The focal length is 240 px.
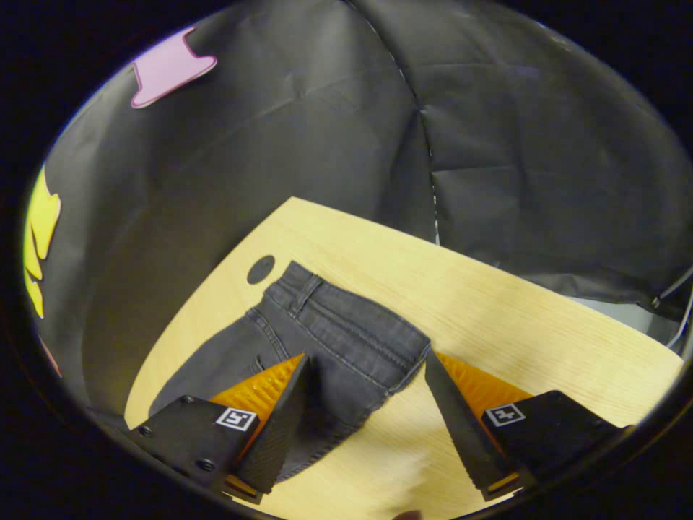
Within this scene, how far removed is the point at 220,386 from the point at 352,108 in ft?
1.848

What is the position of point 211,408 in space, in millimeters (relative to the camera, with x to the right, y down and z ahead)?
(-58, 68, 65)

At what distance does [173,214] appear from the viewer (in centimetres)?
30.2

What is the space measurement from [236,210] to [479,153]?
604mm

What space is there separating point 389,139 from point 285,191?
26.3 cm

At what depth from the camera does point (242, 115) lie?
304 millimetres

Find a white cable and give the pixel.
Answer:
(687, 313)

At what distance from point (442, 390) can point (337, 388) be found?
7.2cm

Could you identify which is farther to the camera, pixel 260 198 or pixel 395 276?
pixel 260 198

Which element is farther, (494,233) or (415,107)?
(494,233)

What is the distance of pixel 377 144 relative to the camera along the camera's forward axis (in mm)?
446

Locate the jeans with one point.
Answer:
(329, 339)

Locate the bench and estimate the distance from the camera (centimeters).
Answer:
[516, 326], 11.4 centimeters

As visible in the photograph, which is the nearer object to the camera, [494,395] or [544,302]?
[494,395]

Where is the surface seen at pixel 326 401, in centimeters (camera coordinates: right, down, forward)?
(-1.6, 11.1, 13.3)

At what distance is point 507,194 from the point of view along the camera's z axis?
1.748 ft

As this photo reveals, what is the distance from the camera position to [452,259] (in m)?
0.175

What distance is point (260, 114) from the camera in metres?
0.322

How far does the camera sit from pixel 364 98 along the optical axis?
1.269 ft

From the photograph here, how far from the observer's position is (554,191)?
1.381 feet
